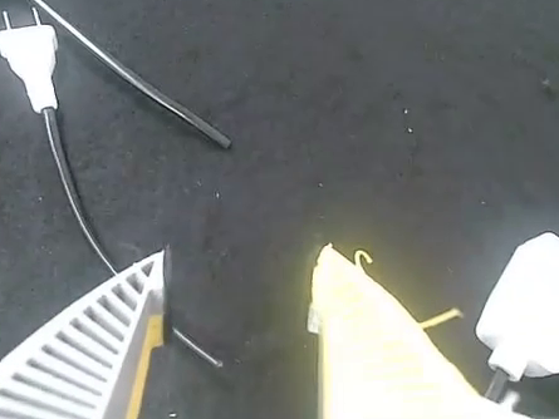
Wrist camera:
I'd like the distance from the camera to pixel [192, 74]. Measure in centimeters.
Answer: 25.2 cm
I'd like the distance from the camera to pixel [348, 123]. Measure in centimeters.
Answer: 26.0 cm
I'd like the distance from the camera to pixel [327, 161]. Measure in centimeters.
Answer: 25.0 cm
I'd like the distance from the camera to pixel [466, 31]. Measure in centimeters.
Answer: 29.9 cm
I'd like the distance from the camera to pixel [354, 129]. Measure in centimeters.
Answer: 26.0 cm
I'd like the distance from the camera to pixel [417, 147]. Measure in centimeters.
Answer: 26.3 cm
